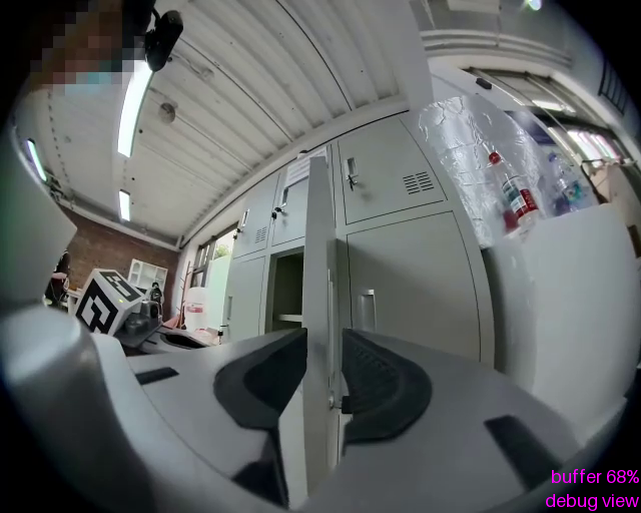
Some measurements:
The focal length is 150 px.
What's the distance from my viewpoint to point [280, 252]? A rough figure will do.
515 mm
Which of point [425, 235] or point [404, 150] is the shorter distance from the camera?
Point [425, 235]
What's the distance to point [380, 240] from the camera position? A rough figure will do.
341 mm
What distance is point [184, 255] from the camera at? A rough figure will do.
3047 mm
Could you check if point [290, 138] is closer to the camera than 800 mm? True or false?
False
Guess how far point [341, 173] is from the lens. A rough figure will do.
474 mm
